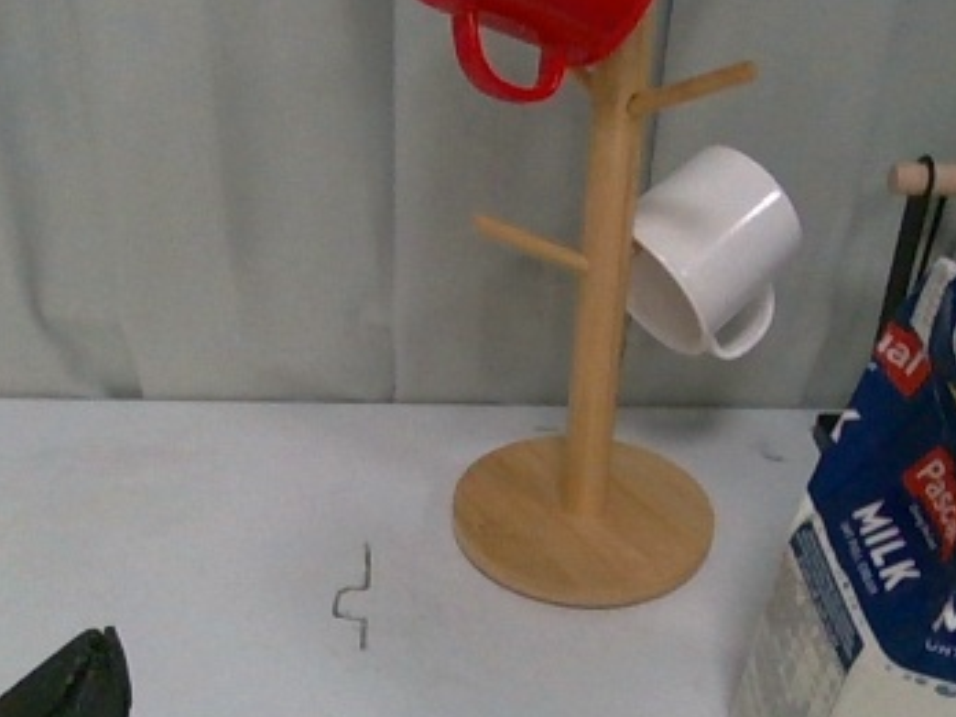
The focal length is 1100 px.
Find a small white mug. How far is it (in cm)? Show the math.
Location: (715, 229)
Edge pixels: (673, 349), (745, 153)
Apparent size = √((745 - 673)² + (349 - 153)²) = 209 px
True size ≈ 9.0 cm
Distance = focal length × true size / apparent size = 1100 × 9.0 / 209 = 47.4 cm
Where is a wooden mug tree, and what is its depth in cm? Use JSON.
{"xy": [581, 517], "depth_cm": 51.7}
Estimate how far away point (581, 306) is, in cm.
46.6
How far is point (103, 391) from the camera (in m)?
0.622
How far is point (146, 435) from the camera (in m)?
0.601
